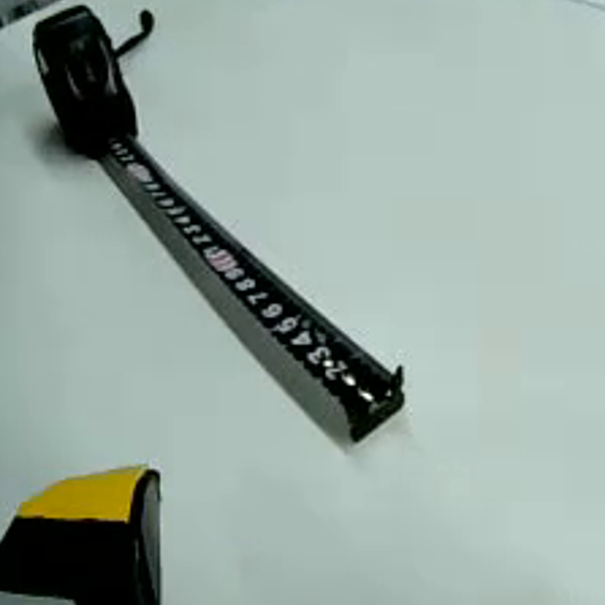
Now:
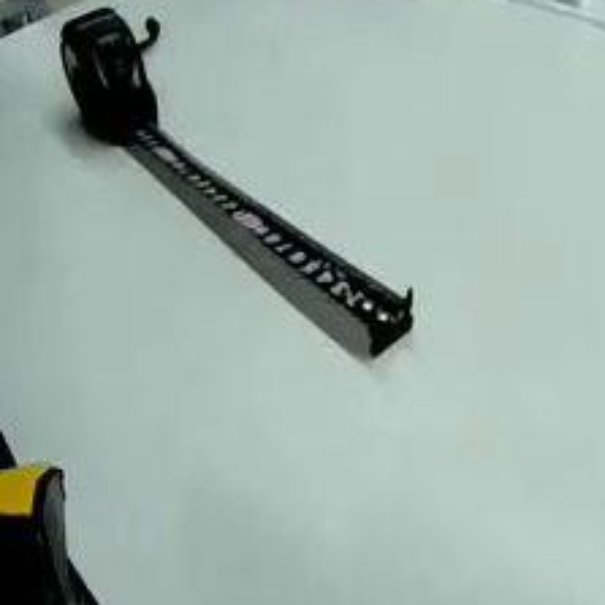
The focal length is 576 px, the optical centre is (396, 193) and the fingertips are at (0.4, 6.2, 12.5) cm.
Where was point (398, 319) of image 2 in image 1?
[385, 400]
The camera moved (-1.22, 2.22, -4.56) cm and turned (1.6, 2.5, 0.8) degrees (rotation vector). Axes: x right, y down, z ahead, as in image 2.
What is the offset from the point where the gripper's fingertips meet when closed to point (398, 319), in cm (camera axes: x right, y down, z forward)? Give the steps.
In image 1: (385, 400)
Lens distortion: small
Without the rotation = (385, 400) rotated by (-1.6, -2.5, -0.8) degrees = (363, 419)
Parallax in y = 419 - 319 = 100 px
Pixels from centre = 419 - 193 = 226 px
Depth = (focal length · move down - pixels from centre · move ahead) / parallax = (576 · 2.22 - 226 · (-4.56)) / 100 = (1278.72 - (-1030.56)) / 100 = 2309.28 / 100 = 23.1 cm
Right of the camera = (x - centre x) · depth / focal length = (398 - 396) · 23.1 / 576 = 0.1 cm
Down from the camera = (y - centre y) · depth / focal length = (319 - 193) · 23.1 / 576 = 5.1 cm
From the fingertips = (right, down, depth) - fingertips = (0.1, 5.1, 23.1) - (0.4, 6.2, 12.5) = (-0.3, -1.1, 10.6) cm
Between the fingers? no
